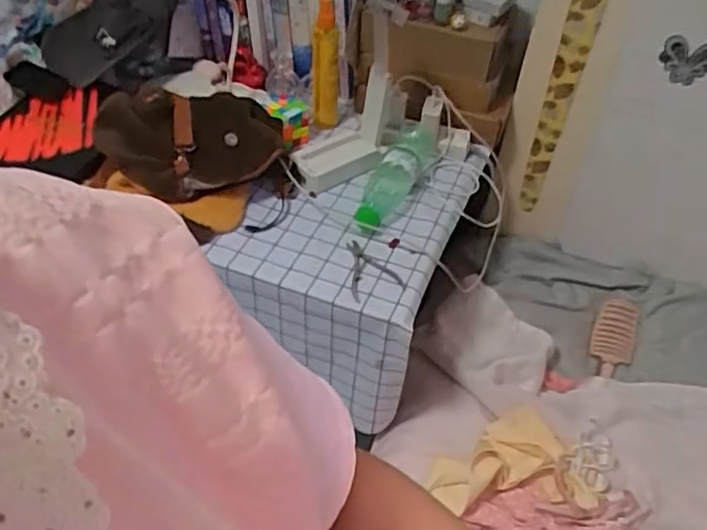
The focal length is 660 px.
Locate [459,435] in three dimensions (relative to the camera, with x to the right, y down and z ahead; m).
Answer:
(0.158, 0.254, 0.970)

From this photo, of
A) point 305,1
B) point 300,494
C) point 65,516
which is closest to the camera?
point 65,516

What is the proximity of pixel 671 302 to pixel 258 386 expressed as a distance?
1.06 meters

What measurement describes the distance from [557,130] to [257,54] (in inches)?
20.22

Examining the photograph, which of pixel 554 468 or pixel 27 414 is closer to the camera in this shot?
pixel 27 414

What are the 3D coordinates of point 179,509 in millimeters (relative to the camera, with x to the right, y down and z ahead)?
(-53, 74, 199)

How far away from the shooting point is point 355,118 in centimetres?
107.8

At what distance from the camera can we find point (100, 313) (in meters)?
0.20

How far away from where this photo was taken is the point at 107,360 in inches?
8.07

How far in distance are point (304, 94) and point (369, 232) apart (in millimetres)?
330

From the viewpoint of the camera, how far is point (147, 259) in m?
0.23

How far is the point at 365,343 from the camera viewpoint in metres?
0.87

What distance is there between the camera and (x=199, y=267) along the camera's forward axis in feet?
0.79

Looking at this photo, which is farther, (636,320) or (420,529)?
(636,320)

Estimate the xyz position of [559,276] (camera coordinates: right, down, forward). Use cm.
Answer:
(37.3, 2.1, 117.6)

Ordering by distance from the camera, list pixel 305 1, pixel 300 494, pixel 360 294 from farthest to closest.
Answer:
pixel 305 1 > pixel 360 294 > pixel 300 494

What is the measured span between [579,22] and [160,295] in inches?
37.78

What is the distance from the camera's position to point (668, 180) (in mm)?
1124

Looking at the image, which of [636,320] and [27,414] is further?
[636,320]

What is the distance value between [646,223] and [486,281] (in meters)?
0.32

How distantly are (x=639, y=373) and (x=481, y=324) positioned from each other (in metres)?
0.28

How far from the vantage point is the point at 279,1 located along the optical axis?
1.07 m

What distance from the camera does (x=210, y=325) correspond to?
0.787ft
